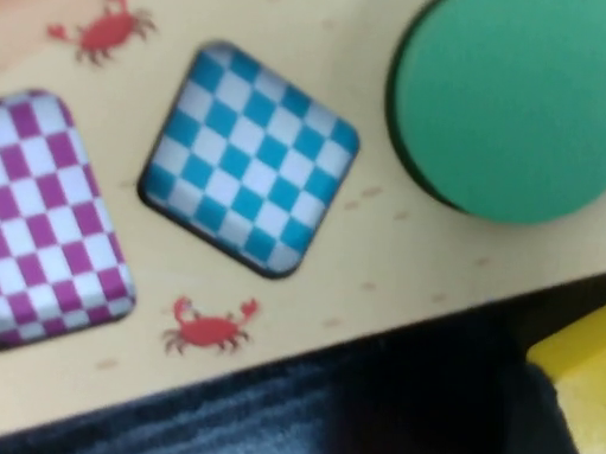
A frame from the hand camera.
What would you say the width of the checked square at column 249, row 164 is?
around 2.7 cm
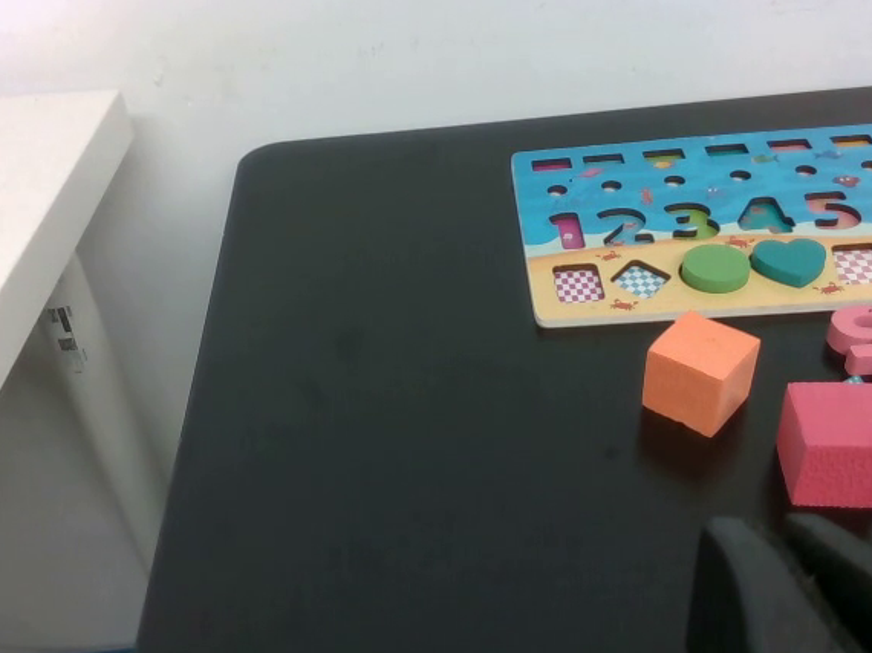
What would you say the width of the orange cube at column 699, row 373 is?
around 4.8 cm
